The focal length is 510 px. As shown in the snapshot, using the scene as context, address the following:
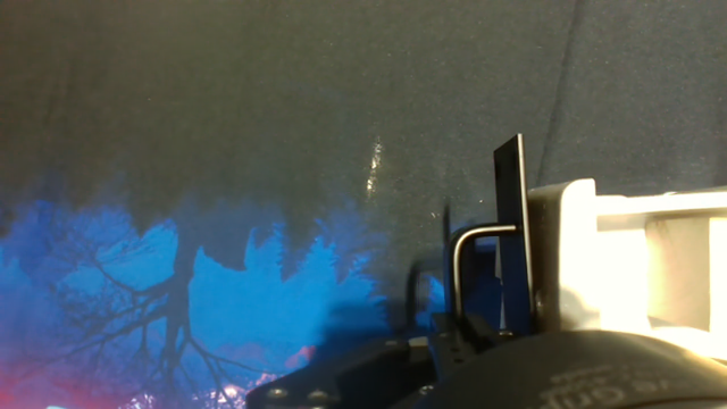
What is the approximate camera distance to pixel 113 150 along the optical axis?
36.9 cm

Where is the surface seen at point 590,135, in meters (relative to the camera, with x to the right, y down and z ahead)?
(0.158, -0.051, 0.371)

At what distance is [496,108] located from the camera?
37.1 centimetres

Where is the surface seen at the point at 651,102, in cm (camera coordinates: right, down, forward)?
(20.2, -7.5, 37.2)

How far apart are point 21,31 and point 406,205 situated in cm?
30.7

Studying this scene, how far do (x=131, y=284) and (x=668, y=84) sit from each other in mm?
410

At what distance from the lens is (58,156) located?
369 millimetres

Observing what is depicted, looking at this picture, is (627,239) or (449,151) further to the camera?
(449,151)

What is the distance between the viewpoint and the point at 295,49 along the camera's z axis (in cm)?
37.2

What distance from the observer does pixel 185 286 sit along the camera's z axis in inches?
14.34

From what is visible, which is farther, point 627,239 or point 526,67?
point 526,67

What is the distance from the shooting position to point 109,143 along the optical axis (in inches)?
14.52

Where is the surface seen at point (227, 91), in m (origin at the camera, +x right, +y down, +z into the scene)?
(-0.103, -0.083, 0.370)

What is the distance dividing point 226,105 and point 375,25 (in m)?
0.12

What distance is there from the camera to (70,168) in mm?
368

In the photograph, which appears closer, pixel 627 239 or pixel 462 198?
pixel 627 239

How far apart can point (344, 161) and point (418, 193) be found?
58 millimetres

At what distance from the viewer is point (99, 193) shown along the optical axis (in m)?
0.37

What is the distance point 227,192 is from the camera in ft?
1.21

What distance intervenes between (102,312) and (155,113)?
0.15m

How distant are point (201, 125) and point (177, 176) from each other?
0.04 m
